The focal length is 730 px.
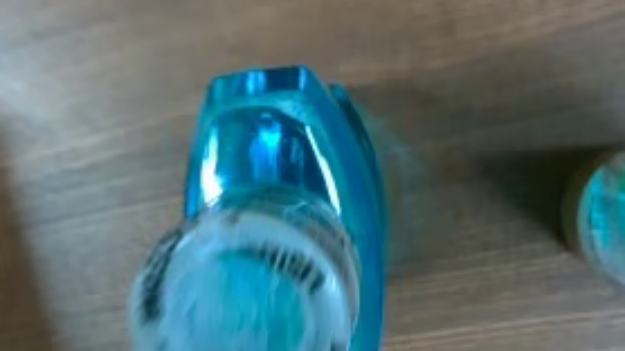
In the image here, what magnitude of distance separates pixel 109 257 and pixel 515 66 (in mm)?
169

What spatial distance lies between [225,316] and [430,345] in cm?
18.3

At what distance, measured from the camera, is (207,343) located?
10.4 centimetres

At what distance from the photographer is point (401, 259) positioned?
0.273 meters

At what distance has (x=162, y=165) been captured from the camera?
278 millimetres

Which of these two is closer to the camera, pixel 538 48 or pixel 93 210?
pixel 538 48

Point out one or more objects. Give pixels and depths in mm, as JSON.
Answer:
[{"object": "blue bottle", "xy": [268, 259], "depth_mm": 105}]

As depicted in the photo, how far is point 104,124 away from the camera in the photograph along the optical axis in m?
0.279

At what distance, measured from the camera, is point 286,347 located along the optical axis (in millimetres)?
105

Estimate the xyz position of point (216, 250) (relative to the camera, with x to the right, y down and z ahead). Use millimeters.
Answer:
(-14, 11, 105)

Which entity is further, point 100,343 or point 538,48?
point 100,343

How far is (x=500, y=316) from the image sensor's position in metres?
0.271

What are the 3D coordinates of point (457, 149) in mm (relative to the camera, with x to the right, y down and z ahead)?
(52, -10, 267)

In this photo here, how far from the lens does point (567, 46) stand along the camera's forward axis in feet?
0.856

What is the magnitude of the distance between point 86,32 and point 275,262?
7.95 inches

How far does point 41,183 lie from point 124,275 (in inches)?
1.94

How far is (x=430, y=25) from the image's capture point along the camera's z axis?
0.868 feet
